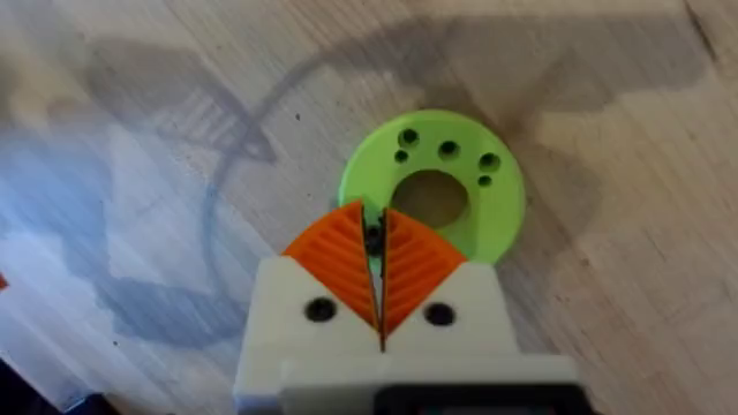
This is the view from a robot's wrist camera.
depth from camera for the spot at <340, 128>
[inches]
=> 8.4
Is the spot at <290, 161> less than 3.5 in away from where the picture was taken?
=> No
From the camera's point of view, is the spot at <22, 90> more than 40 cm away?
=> No
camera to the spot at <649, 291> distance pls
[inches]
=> 8.7
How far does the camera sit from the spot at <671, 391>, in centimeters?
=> 23.8
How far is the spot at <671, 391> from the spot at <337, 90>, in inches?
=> 9.8
